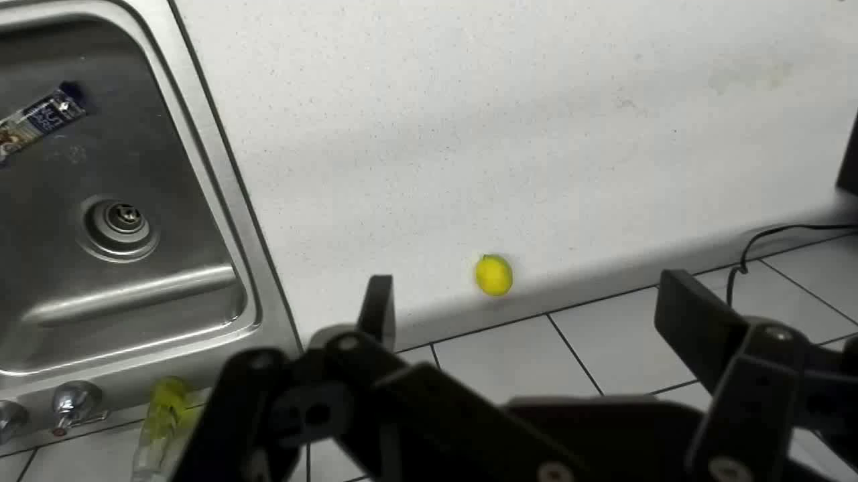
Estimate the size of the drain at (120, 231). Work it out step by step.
Physical span ≈ 9.2 cm
Endpoints: (120, 201), (120, 260)
Span in the image = 260 - 201 = 59 px
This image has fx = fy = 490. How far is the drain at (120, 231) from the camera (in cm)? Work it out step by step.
Distance from the camera = focal length × physical span / span in the image = 490 × 9.2 / 59 = 76.4 cm
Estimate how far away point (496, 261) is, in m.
0.727
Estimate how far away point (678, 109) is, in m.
0.700
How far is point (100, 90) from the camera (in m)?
0.639
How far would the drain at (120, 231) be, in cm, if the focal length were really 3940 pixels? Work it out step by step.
Distance from the camera = focal length × physical span / span in the image = 3940 × 9.2 / 59 = 614.4 cm
